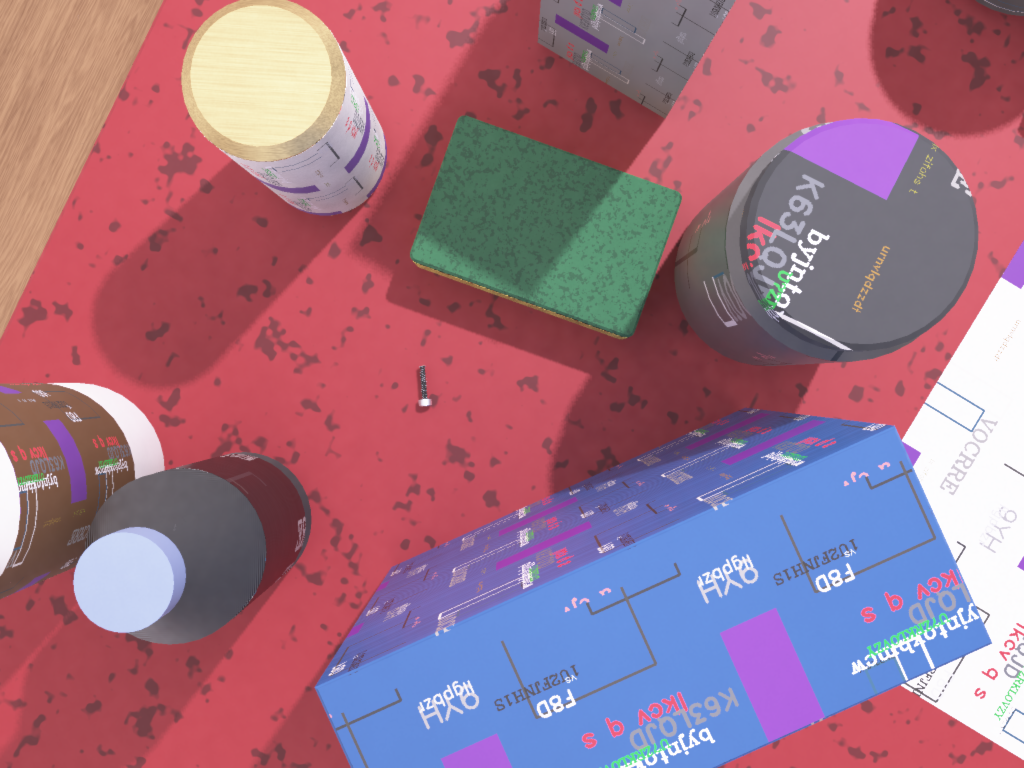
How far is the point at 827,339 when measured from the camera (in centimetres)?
36.4

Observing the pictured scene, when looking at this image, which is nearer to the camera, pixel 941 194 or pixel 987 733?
pixel 941 194

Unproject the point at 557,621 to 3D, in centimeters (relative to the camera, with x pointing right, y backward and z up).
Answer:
(1.2, -31.0, -6.2)

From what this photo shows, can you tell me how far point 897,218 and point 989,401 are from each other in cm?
18.1

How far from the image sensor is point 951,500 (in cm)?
51.0

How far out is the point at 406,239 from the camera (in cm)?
51.0

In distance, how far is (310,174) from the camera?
414 mm

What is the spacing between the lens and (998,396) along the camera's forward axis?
510 mm

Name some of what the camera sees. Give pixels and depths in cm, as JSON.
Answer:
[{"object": "bolt", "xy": [424, 389], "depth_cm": 50.6}, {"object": "jar", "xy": [830, 248], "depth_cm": 36.3}]

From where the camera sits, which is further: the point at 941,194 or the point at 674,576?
the point at 941,194

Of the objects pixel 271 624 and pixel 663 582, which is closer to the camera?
pixel 663 582

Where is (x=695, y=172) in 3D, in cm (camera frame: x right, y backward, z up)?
(7.9, -51.0, 9.1)

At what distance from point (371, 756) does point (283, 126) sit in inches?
7.68

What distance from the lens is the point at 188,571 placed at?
1.219ft

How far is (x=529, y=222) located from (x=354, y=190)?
0.07m

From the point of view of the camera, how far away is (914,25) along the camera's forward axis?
51.0 centimetres

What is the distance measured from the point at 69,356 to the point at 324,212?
128mm

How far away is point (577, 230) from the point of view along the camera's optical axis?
481 millimetres
